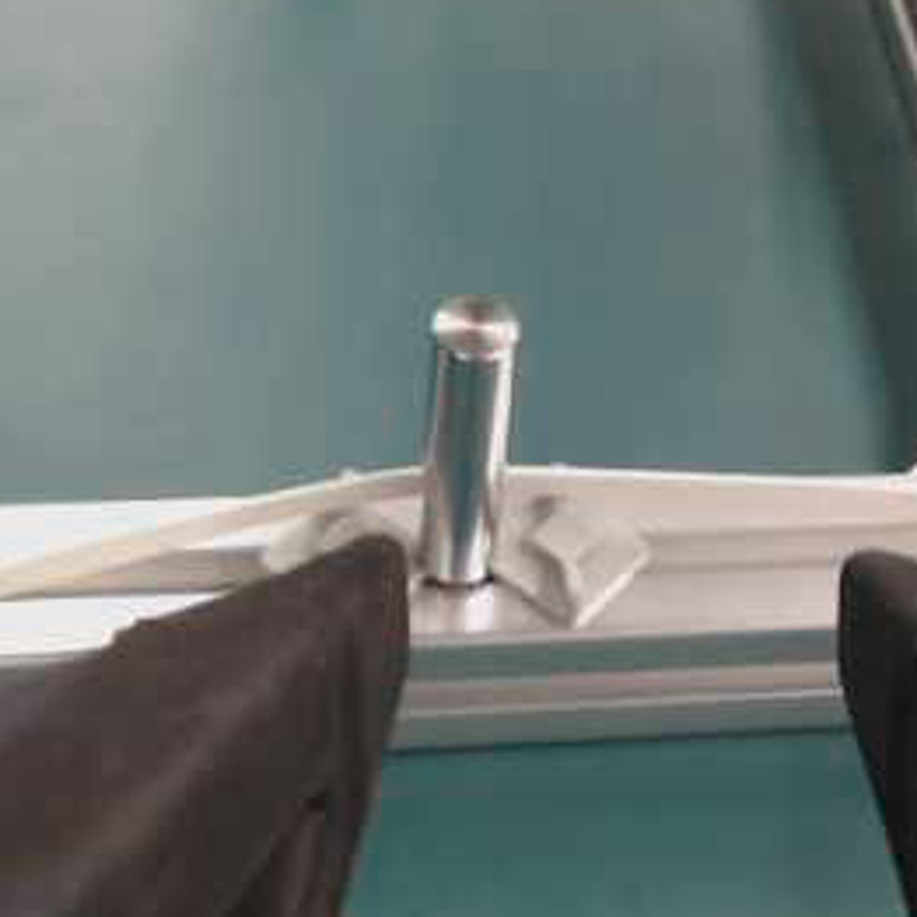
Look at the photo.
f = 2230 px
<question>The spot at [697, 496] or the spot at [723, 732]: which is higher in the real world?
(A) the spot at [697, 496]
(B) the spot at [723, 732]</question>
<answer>(A)</answer>
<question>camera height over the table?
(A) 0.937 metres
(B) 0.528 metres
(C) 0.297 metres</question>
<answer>(C)</answer>
